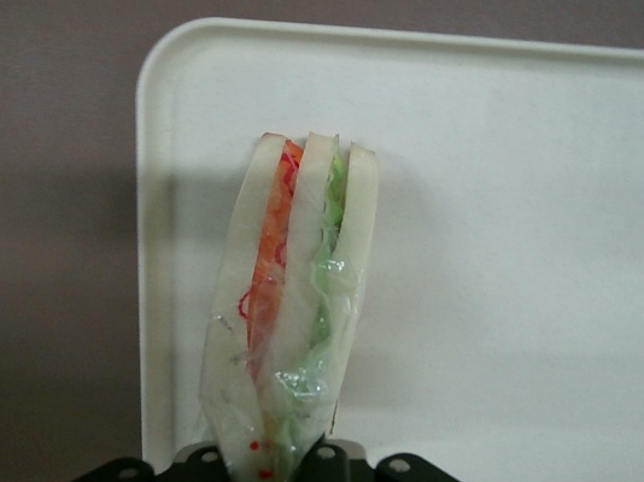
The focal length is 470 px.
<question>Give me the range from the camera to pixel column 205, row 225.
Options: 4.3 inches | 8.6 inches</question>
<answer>8.6 inches</answer>
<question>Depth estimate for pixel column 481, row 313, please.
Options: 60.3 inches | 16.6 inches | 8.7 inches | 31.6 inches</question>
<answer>8.7 inches</answer>
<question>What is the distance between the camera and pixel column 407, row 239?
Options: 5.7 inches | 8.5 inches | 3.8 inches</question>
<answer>8.5 inches</answer>
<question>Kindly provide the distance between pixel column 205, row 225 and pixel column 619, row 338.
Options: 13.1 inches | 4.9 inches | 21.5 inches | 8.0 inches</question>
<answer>8.0 inches</answer>
